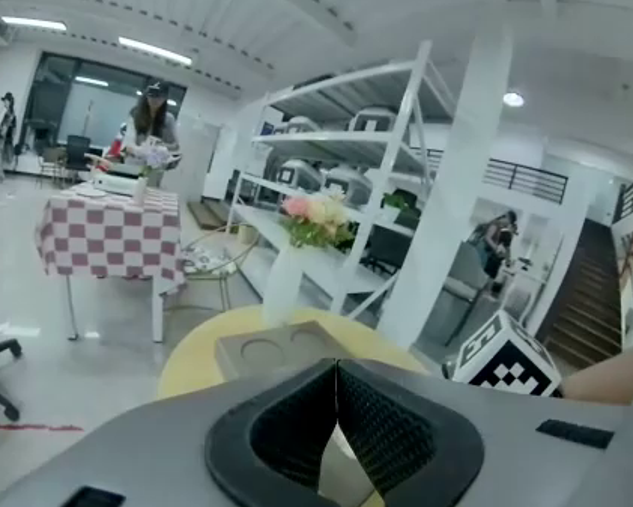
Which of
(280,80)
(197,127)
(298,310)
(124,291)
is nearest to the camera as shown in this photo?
(298,310)

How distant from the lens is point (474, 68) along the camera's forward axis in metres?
1.023

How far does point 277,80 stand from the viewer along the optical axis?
3.438m

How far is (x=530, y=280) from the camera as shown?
2.394m

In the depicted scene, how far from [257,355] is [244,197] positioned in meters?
5.636

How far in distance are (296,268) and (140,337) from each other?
48.46 inches

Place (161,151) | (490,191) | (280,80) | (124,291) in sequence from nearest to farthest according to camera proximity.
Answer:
(161,151) → (124,291) → (280,80) → (490,191)

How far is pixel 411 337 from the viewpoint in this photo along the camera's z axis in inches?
55.66

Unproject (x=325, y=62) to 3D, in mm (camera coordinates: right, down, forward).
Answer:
(88, -2599, 2535)

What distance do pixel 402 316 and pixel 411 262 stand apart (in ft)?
1.178

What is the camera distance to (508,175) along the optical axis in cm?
493.7

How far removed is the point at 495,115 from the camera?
1.045 metres

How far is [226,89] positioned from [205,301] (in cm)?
499.1

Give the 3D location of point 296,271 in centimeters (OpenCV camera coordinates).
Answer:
(-4.3, 4.0, 49.6)

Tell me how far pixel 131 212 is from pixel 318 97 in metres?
1.641

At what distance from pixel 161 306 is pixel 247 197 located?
15.920 feet

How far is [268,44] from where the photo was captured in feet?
8.164

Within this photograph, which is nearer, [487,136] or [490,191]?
[487,136]

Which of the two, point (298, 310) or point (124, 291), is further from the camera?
point (124, 291)

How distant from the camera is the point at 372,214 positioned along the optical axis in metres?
1.067

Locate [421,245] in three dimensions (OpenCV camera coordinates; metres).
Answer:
(0.641, -0.045, 1.300)

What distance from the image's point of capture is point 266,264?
2.364m
